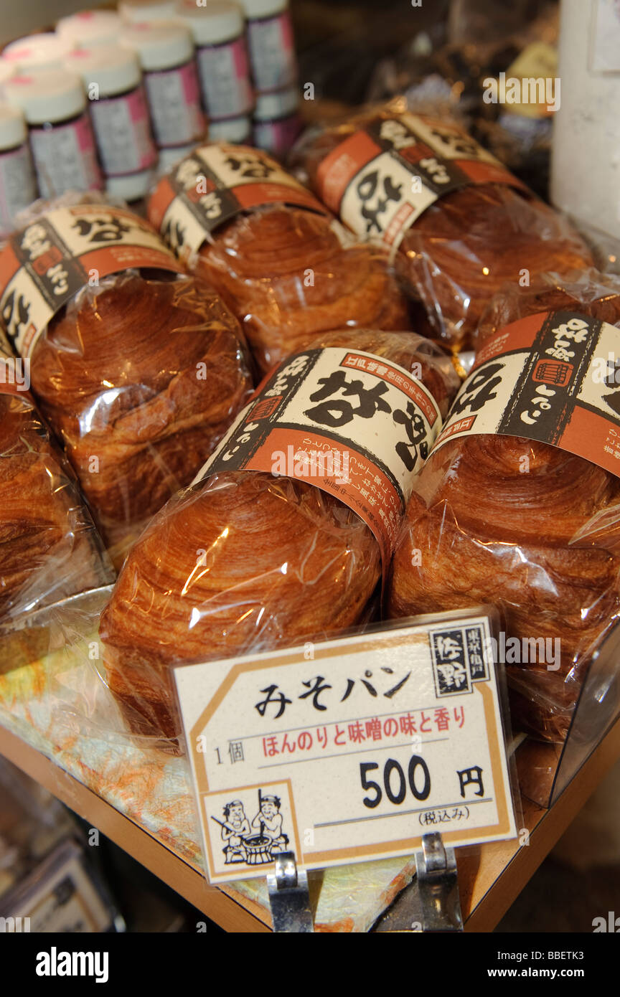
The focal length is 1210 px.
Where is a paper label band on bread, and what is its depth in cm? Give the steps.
Location: (337, 432)
Opposite edges: (240, 414), (428, 449)
Span in the image = sqrt((428 - 240)**2 + (449 - 414)**2) = 191 px
Physical span ~ 7.0 cm
Depth = focal length * physical span / span in the image = 1210 * 7.0 / 191 = 44.3 cm
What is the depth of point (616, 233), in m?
0.56
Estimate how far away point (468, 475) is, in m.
0.41
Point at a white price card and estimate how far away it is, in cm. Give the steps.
Location: (348, 747)
Opposite edges: (195, 777), (501, 717)
Span in the image = sqrt((501 - 195)**2 + (777 - 717)**2) = 312 px
Physical span ~ 9.9 cm
Depth = focal length * physical span / span in the image = 1210 * 9.9 / 312 = 38.4 cm
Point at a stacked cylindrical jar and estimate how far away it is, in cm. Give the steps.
Location: (117, 117)
Opposite edges: (100, 45), (136, 196)
Span in the image = sqrt((136 - 100)**2 + (196 - 45)**2) = 155 px
Physical span ~ 8.1 cm
Depth = focal length * physical span / span in the image = 1210 * 8.1 / 155 = 63.2 cm
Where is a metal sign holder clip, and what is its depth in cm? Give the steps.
Location: (438, 886)
Opposite edges: (432, 835), (443, 930)
Span in the image = sqrt((443 - 432)**2 + (930 - 835)**2) = 96 px
Physical span ~ 3.1 cm
Depth = focal length * physical span / span in the image = 1210 * 3.1 / 96 = 39.1 cm
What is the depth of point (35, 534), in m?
0.45
